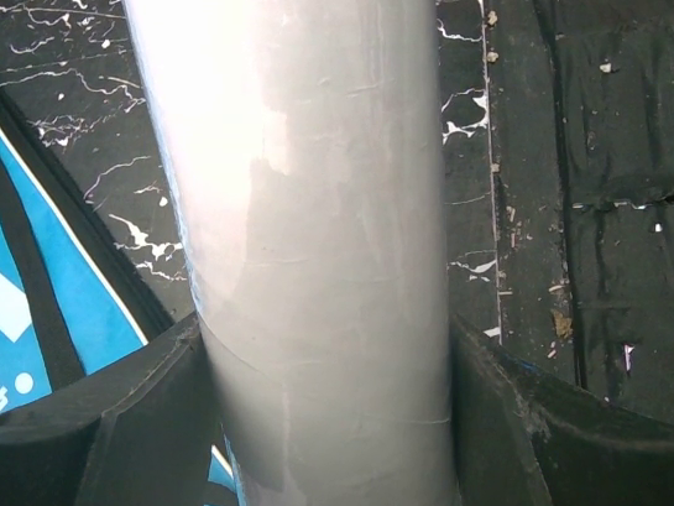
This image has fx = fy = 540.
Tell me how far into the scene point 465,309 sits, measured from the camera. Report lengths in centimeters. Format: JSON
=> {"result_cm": 26.8}
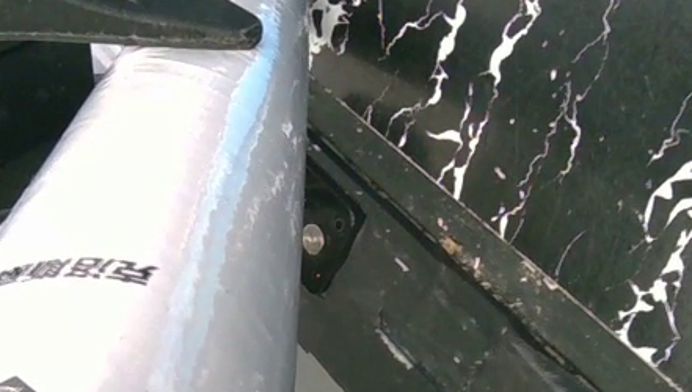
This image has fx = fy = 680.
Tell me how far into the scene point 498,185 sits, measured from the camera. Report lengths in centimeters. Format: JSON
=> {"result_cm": 34.8}
